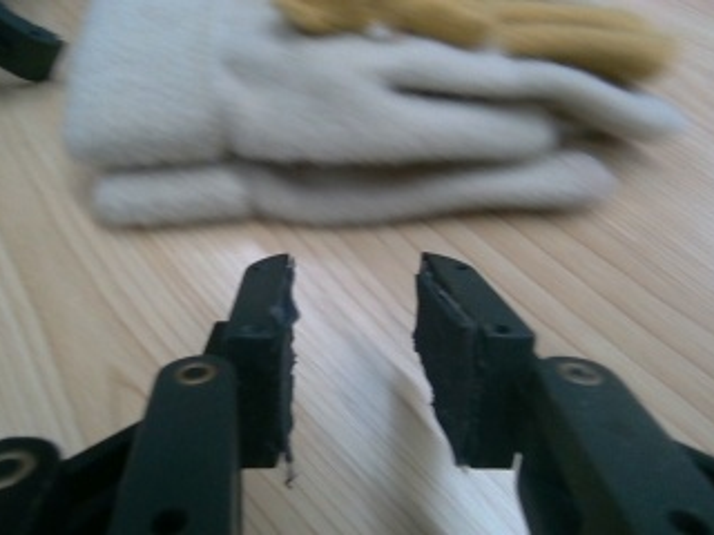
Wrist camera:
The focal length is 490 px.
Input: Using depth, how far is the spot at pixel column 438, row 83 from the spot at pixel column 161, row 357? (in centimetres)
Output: 11
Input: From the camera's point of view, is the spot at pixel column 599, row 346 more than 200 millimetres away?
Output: No
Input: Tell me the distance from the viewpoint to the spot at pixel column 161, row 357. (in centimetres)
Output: 13
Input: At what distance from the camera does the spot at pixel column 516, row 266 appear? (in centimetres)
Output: 15
